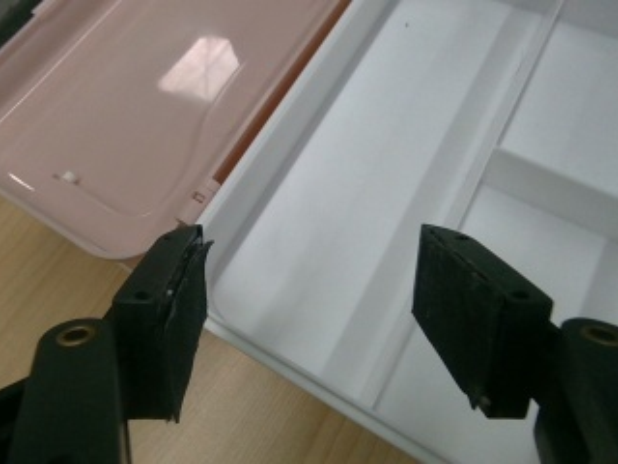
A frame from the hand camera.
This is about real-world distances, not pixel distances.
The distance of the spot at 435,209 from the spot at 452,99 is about 5.8 centimetres.
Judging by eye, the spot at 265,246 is 17.3 centimetres from the camera.
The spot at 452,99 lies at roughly 20.3 centimetres from the camera.
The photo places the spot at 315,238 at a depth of 17.5 centimetres.
